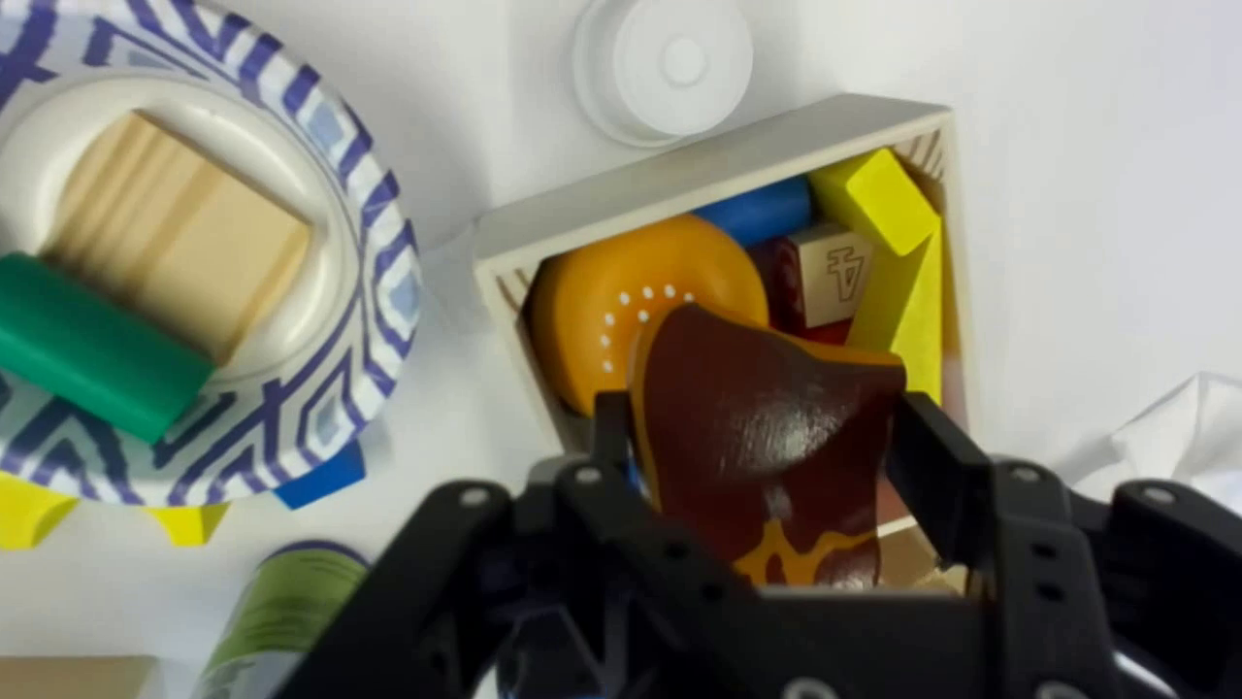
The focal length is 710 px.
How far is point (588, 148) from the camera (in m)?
0.24
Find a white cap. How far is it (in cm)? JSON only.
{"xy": [684, 60], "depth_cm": 18.4}
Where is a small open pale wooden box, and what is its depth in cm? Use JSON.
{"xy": [719, 165], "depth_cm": 19.7}
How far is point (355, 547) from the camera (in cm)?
27.7
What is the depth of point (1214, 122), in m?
0.27
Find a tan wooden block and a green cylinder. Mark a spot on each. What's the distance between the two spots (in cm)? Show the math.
Tan wooden block: pixel (189, 233), depth ≈ 21.8 cm
Green cylinder: pixel (98, 345), depth ≈ 20.6 cm
Offset in the image plane ≈ 3.9 cm
Depth offset = 21.8 - 20.6 = 1.2 cm
Distance = √(offset in the image plane² + depth offset²) = √(3.9² + 1.2²) = 4.1 cm
